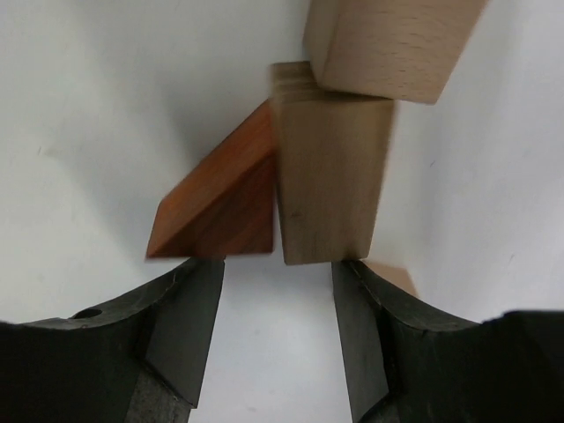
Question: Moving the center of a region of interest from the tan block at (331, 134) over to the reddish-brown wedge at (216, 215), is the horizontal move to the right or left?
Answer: left

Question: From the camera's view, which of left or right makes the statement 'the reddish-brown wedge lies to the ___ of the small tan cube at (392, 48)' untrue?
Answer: right

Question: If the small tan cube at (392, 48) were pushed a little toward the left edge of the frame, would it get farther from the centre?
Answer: no

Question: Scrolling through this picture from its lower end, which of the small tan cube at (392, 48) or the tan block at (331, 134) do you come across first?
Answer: the tan block

